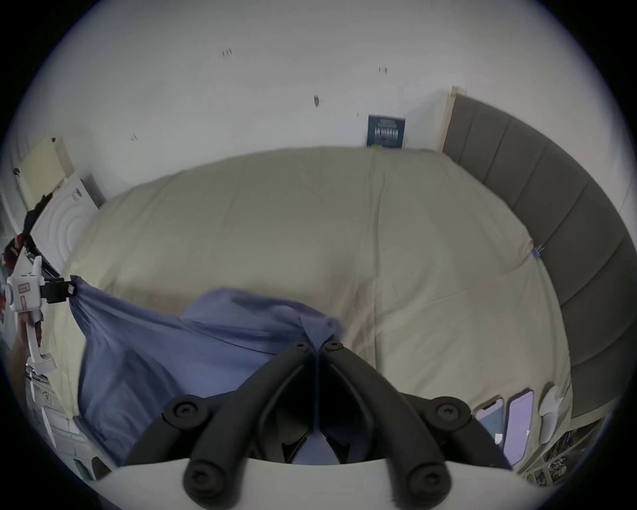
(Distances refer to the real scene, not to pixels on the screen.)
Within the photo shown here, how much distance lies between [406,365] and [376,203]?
1.106 feet

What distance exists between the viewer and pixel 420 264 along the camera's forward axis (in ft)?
1.005

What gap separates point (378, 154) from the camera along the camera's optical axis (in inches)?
24.47

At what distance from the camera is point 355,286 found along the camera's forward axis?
0.956 ft

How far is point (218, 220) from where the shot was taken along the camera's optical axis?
407 millimetres

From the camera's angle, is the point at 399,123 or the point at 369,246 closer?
the point at 369,246

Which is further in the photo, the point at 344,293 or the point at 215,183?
the point at 215,183

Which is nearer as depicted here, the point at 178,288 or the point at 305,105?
the point at 178,288

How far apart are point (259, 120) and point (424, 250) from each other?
0.794m

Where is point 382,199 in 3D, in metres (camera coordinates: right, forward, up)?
(0.151, 0.422, 0.134)

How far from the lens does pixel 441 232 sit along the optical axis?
348 mm

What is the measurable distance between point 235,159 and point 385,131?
0.667m

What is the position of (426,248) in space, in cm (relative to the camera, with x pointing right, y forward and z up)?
(20.9, 32.6, 1.3)

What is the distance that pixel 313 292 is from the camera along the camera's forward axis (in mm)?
290

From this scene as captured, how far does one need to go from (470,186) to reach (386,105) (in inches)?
19.41

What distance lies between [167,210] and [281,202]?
1.309ft

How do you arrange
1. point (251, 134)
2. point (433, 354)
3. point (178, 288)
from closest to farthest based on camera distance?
point (433, 354), point (178, 288), point (251, 134)

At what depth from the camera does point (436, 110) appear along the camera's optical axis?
1.934 feet

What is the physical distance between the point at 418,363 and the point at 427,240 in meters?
0.233

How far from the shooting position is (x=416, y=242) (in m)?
0.336

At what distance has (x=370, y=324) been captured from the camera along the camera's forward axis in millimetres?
254

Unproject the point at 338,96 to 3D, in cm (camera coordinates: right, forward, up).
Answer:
(8.2, 59.0, 64.9)

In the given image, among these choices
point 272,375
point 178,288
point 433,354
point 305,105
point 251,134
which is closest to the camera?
point 272,375
